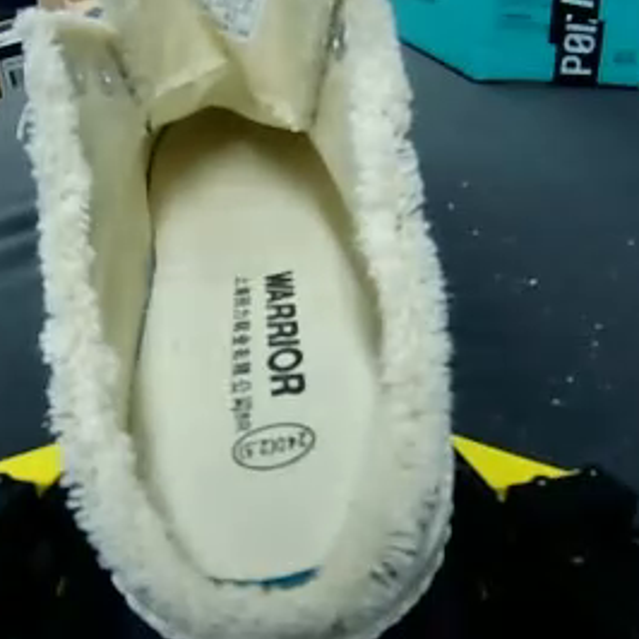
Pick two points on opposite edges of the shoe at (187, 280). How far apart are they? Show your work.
Actual span ~ 6.8 cm
Opposite edges: (45, 291), (438, 262)
Apparent span = sqrt((438 - 45)**2 + (291 - 262)**2) = 394 px
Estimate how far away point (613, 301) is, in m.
0.156
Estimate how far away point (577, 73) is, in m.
0.390
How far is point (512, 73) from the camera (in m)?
0.388
